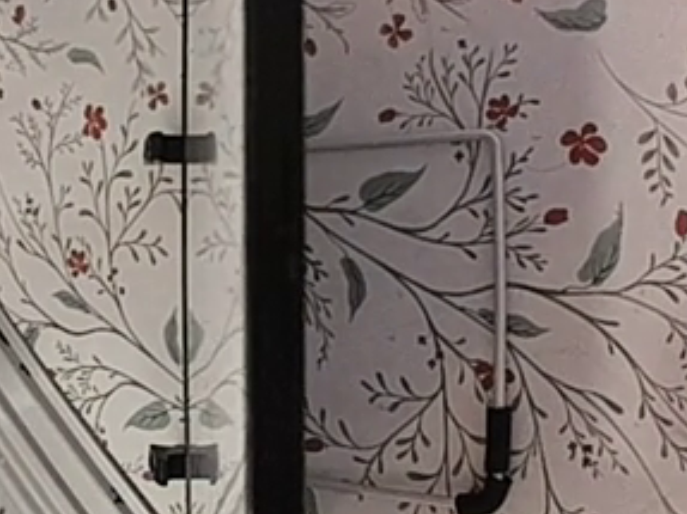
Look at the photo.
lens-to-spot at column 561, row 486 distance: 0.309m
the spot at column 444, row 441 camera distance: 0.332m
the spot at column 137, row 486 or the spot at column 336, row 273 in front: the spot at column 336, row 273
